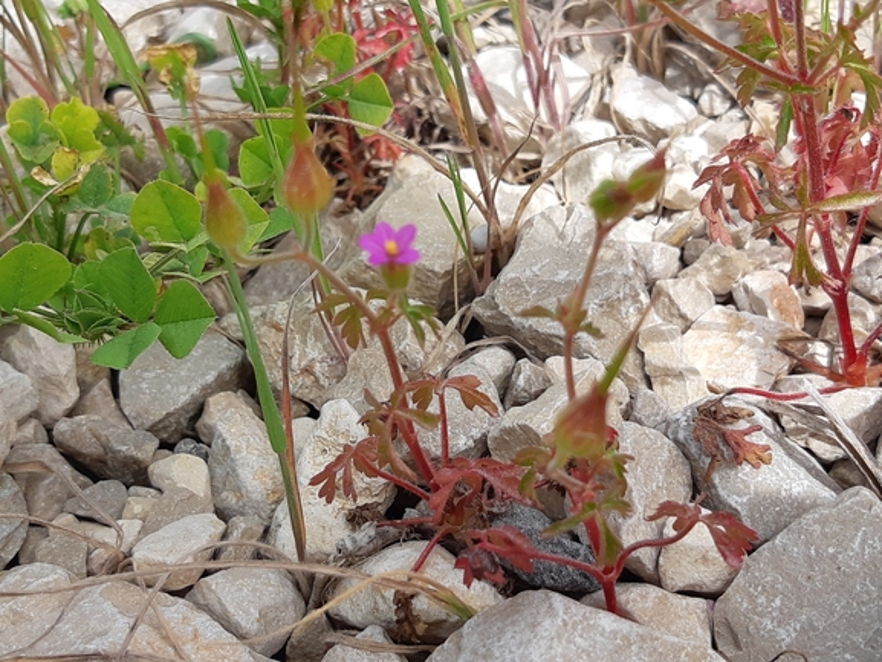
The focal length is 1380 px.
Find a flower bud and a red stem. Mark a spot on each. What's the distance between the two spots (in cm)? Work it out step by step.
Flower bud: pixel (306, 181), depth ≈ 20.2 cm
Red stem: pixel (444, 428), depth ≈ 25.4 cm
Difference across the image ≈ 4.5 cm
Depth difference = 25.4 − 20.2 = 5.2 cm
Straight-line distance = √(difference across the image² + depth difference²) = √(4.5² + 5.2²) = 6.9 cm
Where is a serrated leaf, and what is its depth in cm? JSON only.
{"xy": [182, 318], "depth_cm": 27.3}
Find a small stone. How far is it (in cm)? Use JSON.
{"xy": [561, 636], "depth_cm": 22.8}
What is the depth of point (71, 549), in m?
0.269
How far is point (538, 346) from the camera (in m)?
0.299
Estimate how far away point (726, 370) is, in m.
0.296
